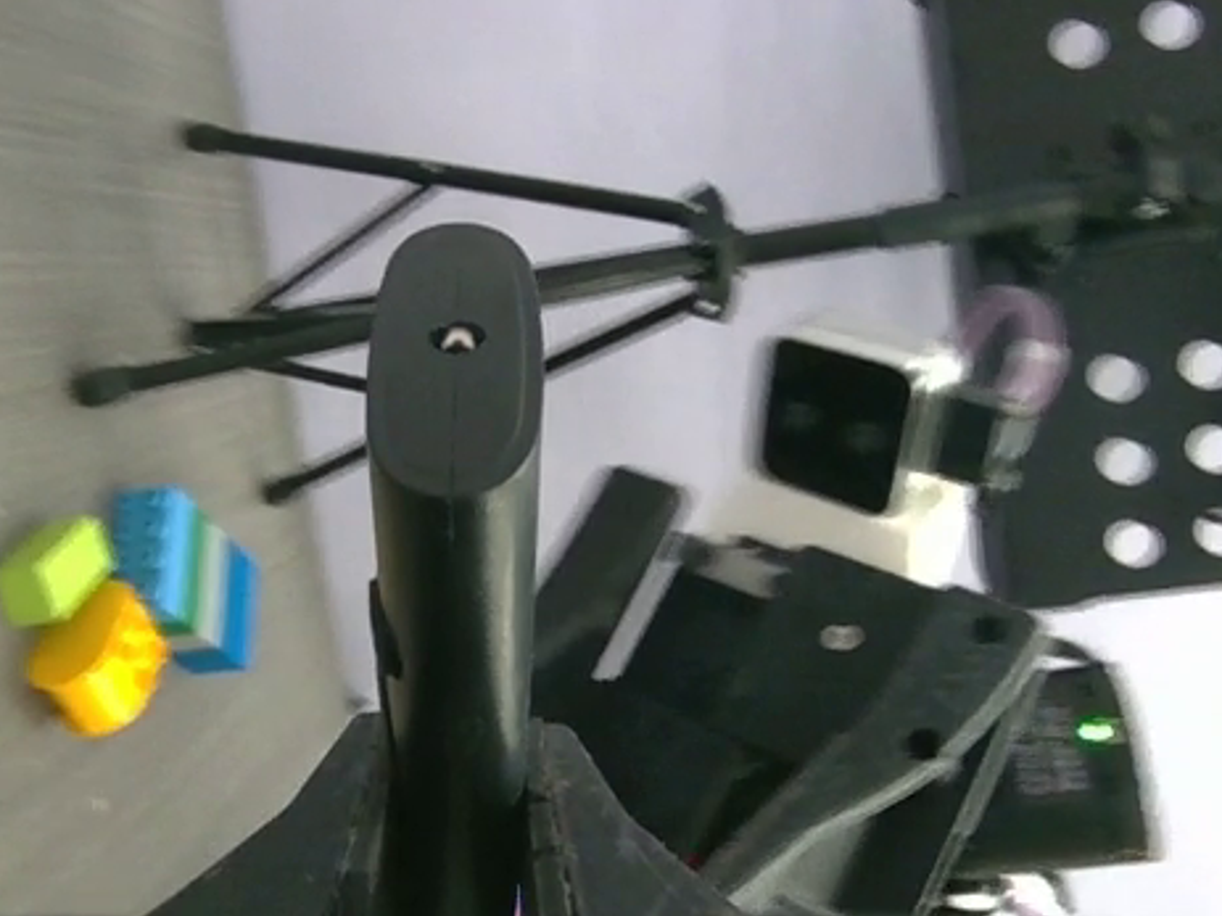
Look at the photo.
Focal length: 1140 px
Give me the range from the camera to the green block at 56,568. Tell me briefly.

The depth of the green block at 56,568 is 46.3 centimeters.

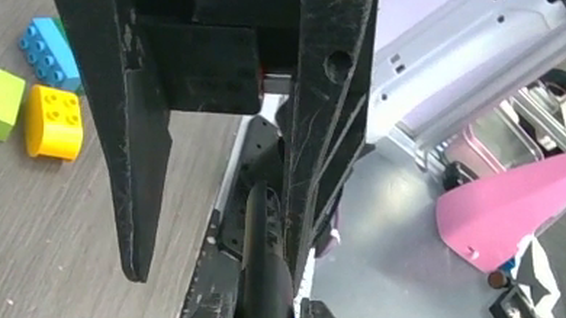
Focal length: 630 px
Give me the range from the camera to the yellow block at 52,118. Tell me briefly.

The depth of the yellow block at 52,118 is 49.4 centimeters.

